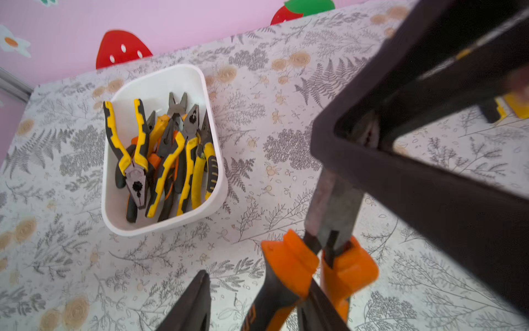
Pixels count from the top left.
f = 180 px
> Does the pliers at x=206, y=157 appear on the left or right relative to the tool tip?
1: left
2: right
1: left
> Current distance from fingertips to the white storage box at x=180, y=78?
1: 6.9 centimetres
2: 3.2 centimetres
3: 31.9 centimetres
4: 14.9 centimetres
3: 31.9 centimetres
> What is the forward (approach-axis) distance from the jaw tips to the pliers at x=206, y=157?
1: 9.6 centimetres
2: 17.5 centimetres
3: 57.5 centimetres
4: 31.7 centimetres
2: 17.5 centimetres
